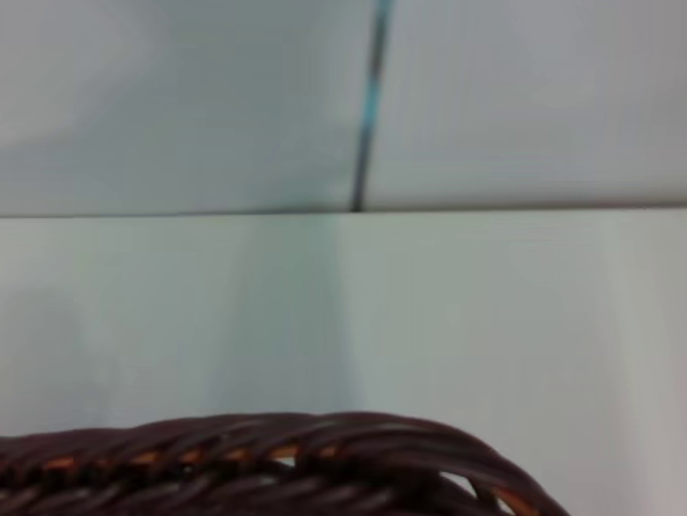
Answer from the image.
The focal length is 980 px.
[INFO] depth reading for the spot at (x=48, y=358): 0.52 metres.
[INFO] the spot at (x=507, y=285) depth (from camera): 0.54 metres.
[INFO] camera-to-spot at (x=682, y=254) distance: 0.55 metres.
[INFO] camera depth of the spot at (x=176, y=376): 0.51 metres.
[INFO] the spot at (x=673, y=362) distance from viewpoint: 0.51 metres.
